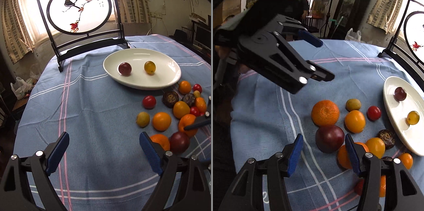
Between the big dark red plum located at (329,138) and the mandarin located at (325,113), the one more in the foreground is the big dark red plum.
Pixel (251,136) lies at roughly 12.8 cm from the camera.
Pixel (317,54) appears at a camera distance of 29.5 cm.
Of pixel (330,174) and pixel (382,166), the one sitting further away is pixel (330,174).
In the depth comparison of pixel (358,193) and pixel (338,85), the closer one is pixel (358,193).
The distance separating pixel (382,166) and the big dark red plum located at (329,138) is roughly 7.3 cm.
Measured in 3D, the distance from pixel (251,136) to the mandarin located at (325,113) is 12.4 cm.
